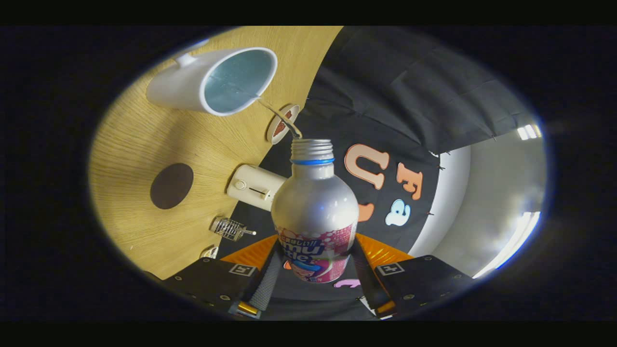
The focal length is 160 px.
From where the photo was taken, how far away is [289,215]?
9.7 centimetres

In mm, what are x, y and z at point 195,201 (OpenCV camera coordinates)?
(-252, 52, 266)

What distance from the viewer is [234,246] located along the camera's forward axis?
662 mm

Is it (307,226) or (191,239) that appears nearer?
(307,226)

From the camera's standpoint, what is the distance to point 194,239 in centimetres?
31.3

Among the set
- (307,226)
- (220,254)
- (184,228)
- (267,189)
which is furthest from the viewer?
(220,254)

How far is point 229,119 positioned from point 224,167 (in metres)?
0.152

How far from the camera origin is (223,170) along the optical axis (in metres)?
0.345

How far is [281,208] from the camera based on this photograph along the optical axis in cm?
10.1

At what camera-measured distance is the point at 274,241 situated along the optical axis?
0.407 feet

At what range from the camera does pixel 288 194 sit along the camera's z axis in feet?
0.332

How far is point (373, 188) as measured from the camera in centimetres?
81.8

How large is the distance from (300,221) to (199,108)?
112mm

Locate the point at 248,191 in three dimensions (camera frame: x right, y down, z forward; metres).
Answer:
(-0.189, 0.039, 0.426)

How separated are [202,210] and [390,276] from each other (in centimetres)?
40.9

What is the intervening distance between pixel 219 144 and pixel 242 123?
8.2 cm

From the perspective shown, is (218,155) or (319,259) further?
(218,155)
